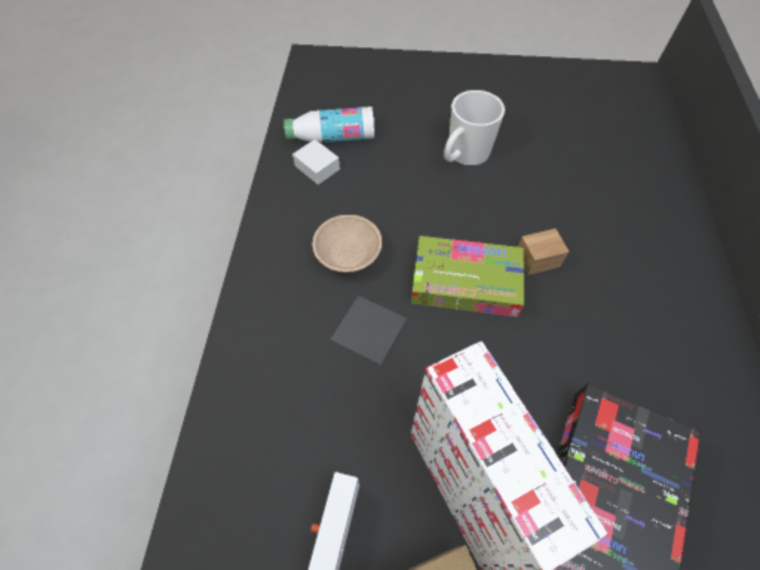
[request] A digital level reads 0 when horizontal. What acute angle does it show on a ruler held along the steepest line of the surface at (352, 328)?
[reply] Roughly 0°
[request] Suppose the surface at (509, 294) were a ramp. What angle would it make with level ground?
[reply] Roughly 2°
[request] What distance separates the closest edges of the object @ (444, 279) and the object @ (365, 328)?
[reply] Roughly 22 mm
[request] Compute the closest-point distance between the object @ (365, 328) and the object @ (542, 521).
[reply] Roughly 87 mm
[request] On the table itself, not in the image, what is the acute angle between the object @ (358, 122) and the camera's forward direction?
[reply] Roughly 84°
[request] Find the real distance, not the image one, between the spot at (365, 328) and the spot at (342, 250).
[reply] Roughly 119 mm
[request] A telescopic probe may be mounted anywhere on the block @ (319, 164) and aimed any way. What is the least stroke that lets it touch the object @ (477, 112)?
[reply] Roughly 155 mm
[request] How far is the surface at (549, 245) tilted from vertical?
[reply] Roughly 90°
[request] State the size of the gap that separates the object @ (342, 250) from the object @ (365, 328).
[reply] Roughly 32 mm
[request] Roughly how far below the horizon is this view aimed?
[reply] Roughly 60°
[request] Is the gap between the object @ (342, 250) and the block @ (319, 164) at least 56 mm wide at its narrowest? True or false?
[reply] True
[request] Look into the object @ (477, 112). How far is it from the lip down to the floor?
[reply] Roughly 78 mm
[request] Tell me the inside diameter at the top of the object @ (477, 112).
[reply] Roughly 68 mm
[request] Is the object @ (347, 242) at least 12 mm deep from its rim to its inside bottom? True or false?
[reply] True
